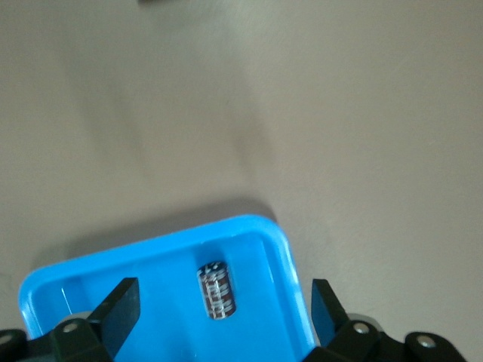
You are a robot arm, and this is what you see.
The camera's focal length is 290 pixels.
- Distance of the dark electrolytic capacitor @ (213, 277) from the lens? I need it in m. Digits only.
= 0.268
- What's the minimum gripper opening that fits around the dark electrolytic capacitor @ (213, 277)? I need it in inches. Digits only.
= 1.0
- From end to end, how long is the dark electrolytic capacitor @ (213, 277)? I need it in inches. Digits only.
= 2.1
